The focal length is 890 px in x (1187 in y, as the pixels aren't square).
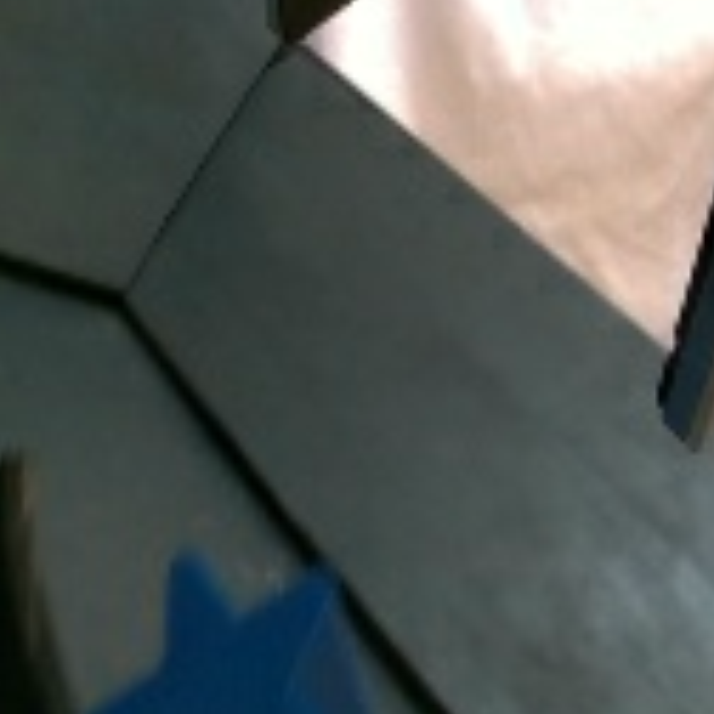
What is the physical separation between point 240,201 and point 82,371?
0.149 metres

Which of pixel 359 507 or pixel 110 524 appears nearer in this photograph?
pixel 110 524

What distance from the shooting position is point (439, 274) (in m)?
0.499

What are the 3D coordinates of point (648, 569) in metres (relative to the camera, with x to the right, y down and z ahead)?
(0.131, 0.071, 0.388)

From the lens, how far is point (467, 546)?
0.399 metres

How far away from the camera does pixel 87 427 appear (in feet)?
1.273

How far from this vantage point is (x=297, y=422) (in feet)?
1.460

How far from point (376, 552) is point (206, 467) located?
88 millimetres

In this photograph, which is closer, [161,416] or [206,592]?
[206,592]

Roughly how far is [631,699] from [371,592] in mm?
115

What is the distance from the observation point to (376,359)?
46.5cm

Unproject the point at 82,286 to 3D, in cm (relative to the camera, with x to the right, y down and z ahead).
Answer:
(-14.6, -2.9, 48.6)

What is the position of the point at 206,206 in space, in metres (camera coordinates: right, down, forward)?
(-0.089, -0.068, 0.542)

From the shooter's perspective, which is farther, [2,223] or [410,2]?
[410,2]

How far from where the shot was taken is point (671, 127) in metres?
0.588

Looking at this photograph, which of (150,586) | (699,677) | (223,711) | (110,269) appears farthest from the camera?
(110,269)

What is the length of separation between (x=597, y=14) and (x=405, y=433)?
331 mm

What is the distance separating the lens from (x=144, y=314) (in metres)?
0.497

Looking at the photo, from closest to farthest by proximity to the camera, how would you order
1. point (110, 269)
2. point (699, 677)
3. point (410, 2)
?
point (699, 677) → point (110, 269) → point (410, 2)

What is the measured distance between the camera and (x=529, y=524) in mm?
405

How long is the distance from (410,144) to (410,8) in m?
0.202

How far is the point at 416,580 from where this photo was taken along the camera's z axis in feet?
1.286

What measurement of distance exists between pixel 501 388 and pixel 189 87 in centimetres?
25.1
